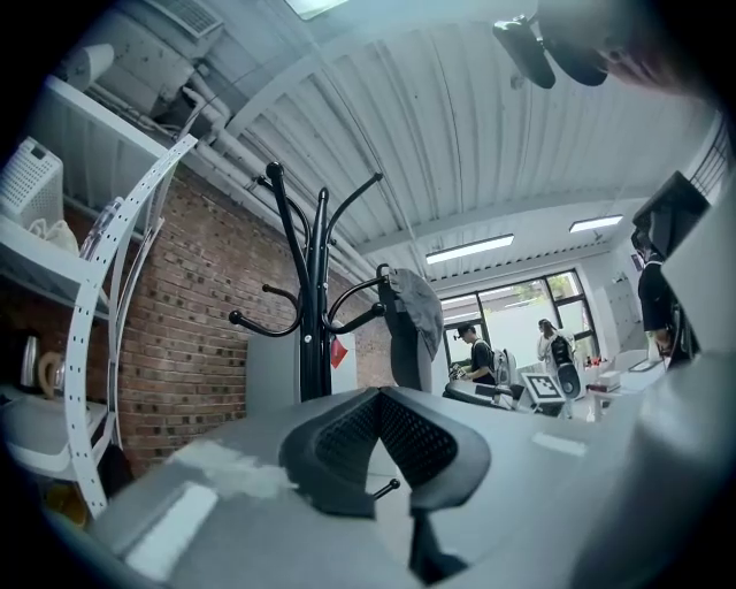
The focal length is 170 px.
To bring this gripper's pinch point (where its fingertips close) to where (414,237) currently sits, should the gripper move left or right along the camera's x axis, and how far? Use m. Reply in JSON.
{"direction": "right", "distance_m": 0.499}

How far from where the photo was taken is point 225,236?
1012 mm

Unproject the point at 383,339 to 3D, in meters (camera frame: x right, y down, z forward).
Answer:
(0.231, 0.810, 3.332)

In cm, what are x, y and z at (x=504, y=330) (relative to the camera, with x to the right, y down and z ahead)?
(277.0, 67.3, 309.2)

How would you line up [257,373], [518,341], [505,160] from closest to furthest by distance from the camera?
[257,373] < [505,160] < [518,341]

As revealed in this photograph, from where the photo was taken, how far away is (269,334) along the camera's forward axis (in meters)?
0.25

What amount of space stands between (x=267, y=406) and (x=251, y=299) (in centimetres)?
77.0

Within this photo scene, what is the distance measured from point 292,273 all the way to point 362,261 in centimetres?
88.6

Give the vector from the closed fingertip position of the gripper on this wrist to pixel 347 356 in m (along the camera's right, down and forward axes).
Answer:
(-0.163, 0.321, 0.983)

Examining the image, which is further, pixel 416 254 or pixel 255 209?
pixel 416 254

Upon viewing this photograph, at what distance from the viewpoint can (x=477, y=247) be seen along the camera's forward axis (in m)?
1.92

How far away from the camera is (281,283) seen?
1.44 metres

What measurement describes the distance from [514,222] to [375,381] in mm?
3227

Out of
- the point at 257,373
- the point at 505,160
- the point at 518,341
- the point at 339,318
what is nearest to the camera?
the point at 257,373

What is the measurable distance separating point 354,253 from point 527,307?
3719 mm

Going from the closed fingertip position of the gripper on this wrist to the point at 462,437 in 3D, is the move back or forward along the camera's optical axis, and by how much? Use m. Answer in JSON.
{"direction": "back", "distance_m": 0.059}

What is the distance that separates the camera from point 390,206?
5.922 ft

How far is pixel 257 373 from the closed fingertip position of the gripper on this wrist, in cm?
108.3

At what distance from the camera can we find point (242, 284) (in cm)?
109.7

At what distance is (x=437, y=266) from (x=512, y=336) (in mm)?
2195

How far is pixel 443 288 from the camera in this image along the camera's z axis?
137.67 inches

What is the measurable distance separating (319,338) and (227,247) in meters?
1.28

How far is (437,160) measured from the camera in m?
1.27

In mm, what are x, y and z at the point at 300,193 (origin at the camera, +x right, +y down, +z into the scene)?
(-720, -1065, 1535)

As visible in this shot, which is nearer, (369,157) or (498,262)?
(369,157)

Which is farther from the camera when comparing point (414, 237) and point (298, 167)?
point (414, 237)

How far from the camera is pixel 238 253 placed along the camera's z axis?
1.10 m
